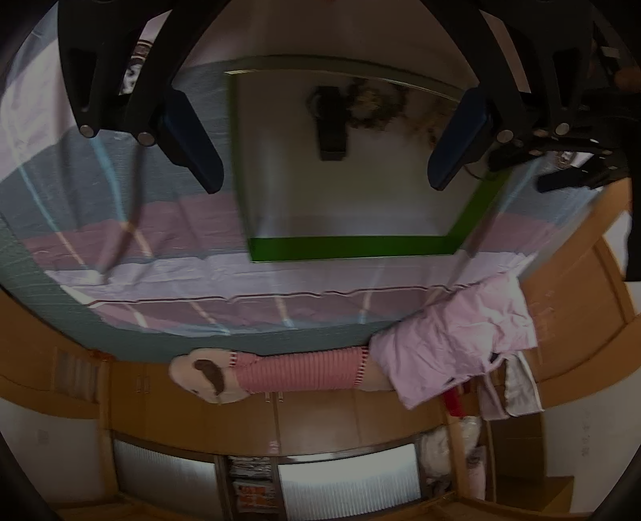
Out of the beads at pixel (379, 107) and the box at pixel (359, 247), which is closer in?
The beads

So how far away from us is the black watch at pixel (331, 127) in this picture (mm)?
167 mm

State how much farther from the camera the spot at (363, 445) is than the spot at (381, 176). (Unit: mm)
631 mm

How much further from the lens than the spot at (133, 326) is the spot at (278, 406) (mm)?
481 mm

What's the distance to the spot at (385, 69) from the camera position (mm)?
153 mm

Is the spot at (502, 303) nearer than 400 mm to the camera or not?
No

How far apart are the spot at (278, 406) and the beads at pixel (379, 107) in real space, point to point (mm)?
1193 mm

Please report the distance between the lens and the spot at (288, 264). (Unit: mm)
414 mm

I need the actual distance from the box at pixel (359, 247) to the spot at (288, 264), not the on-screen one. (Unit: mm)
158 mm

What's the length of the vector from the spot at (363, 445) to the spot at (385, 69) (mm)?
1291 mm

